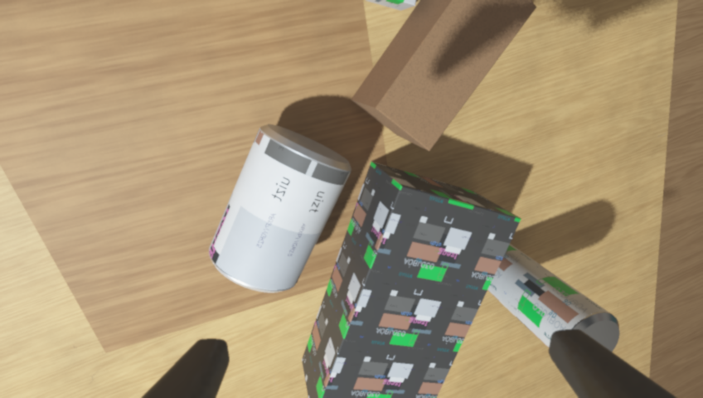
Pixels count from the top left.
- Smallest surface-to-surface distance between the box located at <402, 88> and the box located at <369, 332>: 2.9 cm
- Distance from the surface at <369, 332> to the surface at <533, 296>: 14.5 cm
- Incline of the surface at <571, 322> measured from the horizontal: 89 degrees
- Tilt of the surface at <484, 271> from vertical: 90 degrees
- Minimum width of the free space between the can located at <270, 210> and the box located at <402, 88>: 4.1 cm
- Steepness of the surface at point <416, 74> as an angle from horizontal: 0 degrees
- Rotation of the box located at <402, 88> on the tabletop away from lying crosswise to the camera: 53 degrees
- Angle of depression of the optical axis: 66 degrees
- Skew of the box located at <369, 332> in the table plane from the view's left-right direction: 71 degrees
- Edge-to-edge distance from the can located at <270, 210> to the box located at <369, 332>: 2.9 cm
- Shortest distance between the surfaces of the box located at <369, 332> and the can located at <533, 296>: 3.4 cm
